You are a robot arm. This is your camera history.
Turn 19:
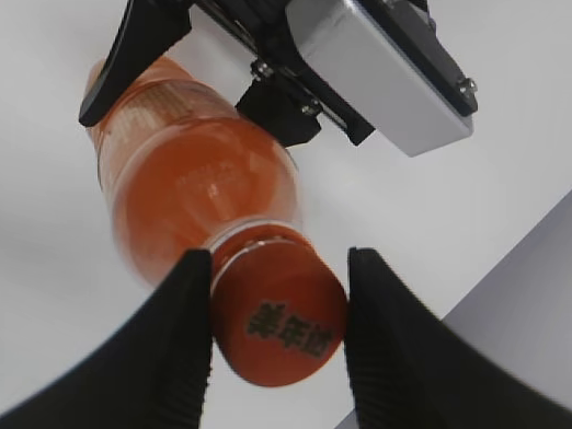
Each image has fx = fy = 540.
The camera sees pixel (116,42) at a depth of 22.9 centimetres.
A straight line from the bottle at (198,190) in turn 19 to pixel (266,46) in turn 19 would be 8.8 centimetres long.
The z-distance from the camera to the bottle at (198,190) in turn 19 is 15.4 centimetres.
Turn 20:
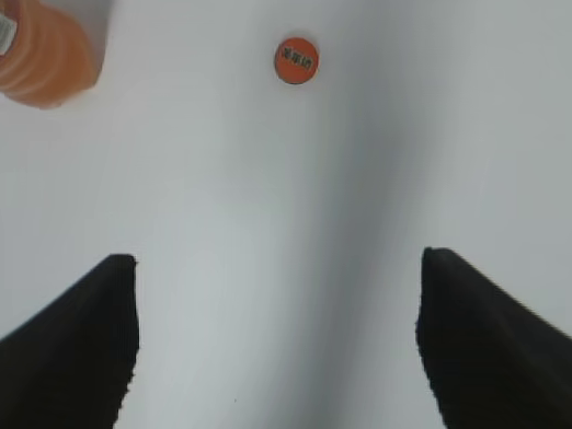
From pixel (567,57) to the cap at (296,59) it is 17.9 centimetres.
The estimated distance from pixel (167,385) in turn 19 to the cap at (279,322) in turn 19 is 3.4 centimetres.
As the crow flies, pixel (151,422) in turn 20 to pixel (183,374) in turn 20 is 3.8 centimetres.
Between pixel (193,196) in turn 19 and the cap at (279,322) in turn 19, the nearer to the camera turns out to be the cap at (279,322) in turn 19.
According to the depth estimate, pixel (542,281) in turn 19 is 58.1 centimetres from the camera.
